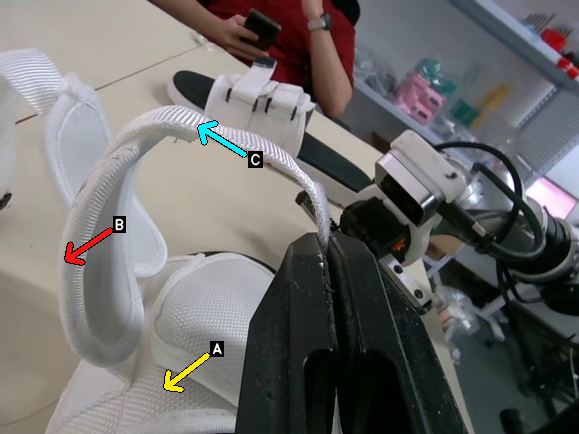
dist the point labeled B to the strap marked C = 0.04 metres
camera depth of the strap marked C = 0.07 metres
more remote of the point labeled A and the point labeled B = the point labeled A
